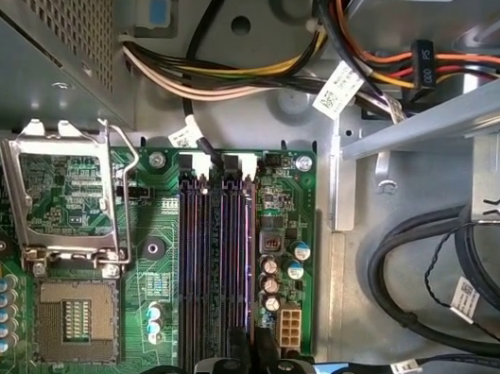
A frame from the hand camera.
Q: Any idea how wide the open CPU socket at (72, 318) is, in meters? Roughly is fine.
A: about 0.04 m
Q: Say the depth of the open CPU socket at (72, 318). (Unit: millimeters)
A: about 184 mm
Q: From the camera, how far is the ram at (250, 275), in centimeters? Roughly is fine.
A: about 17 cm
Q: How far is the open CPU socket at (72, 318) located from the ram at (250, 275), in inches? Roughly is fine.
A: about 4 in
